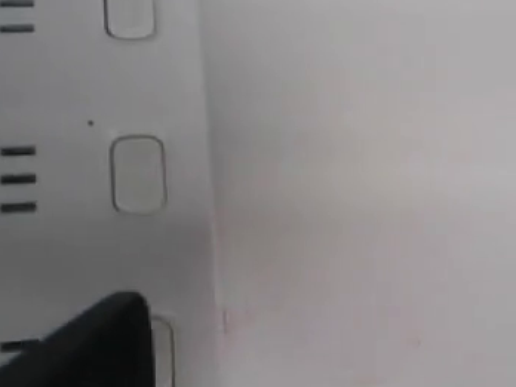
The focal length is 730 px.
- How far do the arm's fingertips sit from the power strip?
- 3.6in
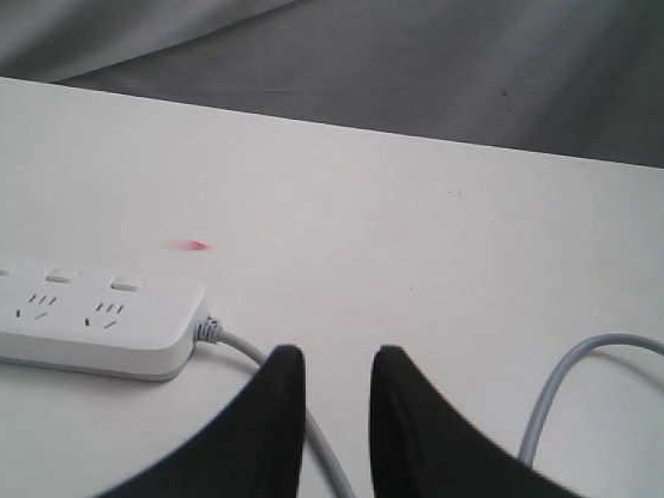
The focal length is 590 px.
- How far do the arm's fingertips sit from the power strip?
- 10.5in
